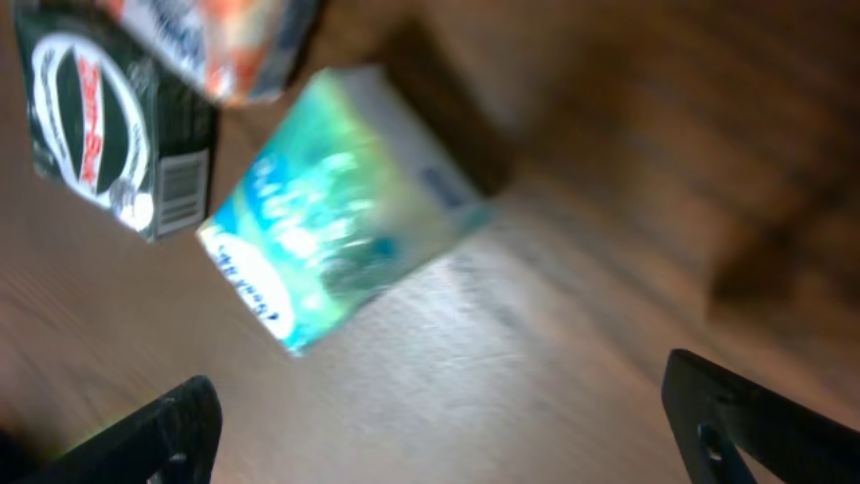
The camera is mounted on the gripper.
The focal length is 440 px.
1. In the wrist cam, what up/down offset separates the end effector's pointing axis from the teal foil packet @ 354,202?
3.8 cm up.
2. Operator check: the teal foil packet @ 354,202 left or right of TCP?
Left.
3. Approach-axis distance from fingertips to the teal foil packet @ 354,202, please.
2.2 cm.
